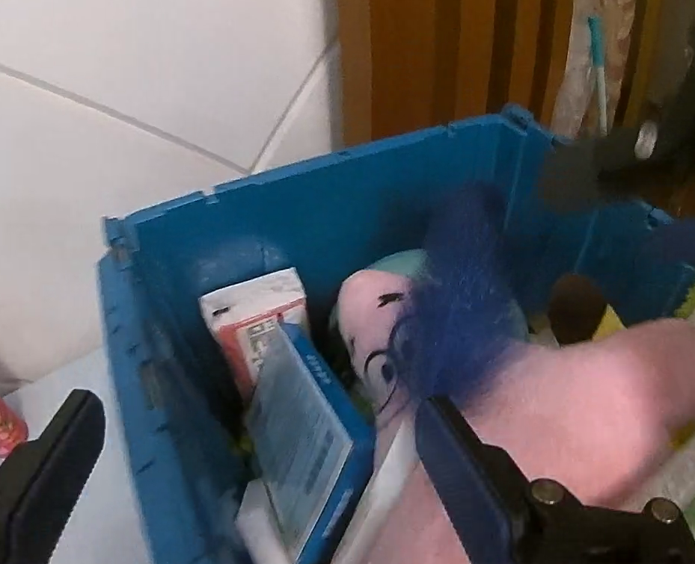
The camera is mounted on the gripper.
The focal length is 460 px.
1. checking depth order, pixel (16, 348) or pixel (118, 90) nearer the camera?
pixel (118, 90)
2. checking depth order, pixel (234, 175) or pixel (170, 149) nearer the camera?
pixel (170, 149)
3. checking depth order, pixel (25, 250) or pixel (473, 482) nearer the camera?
pixel (473, 482)
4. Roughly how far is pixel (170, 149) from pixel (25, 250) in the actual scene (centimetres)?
23.3
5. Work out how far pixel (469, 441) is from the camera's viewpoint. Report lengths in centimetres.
9.6
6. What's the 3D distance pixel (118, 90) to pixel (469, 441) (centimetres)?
52.1
